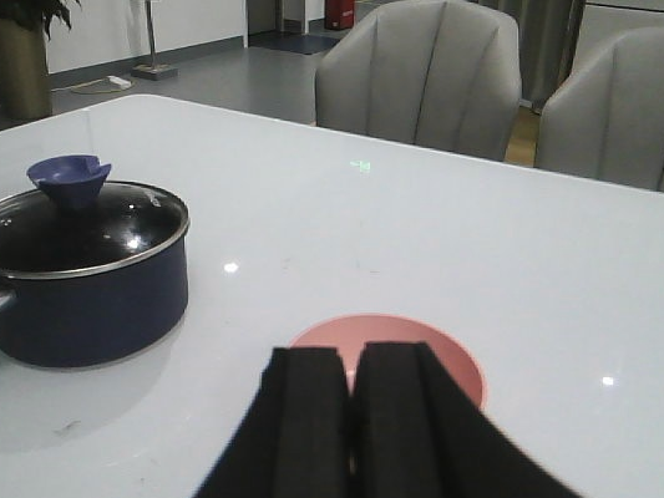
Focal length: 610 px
- Estimate the true distance between the spot at x=424, y=10 and the spot at x=203, y=158.
- 77.0 cm
- What's the distance to the spot at x=328, y=214 from the camera position?
- 74.6 cm
- Compute the depth of the spot at x=244, y=428 in camera coordinates.
- 9.1 cm
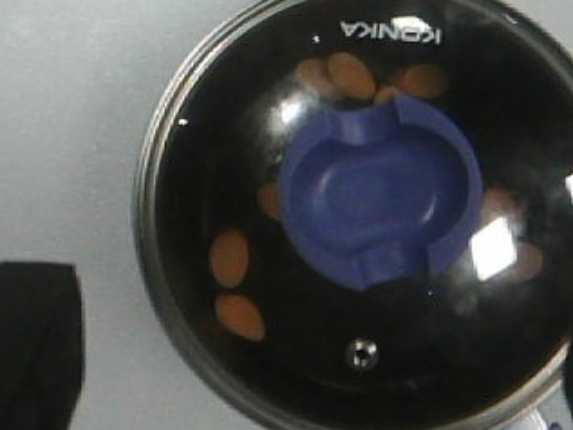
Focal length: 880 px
- Estimate the true distance between the spot at x=29, y=297 and the spot at x=82, y=418.
- 31.7 cm
- What's the distance to the spot at x=460, y=201 from the camera position?
- 25.8 cm
- Compute the depth of the spot at x=29, y=297 in camera coordinates.
- 9.9 cm
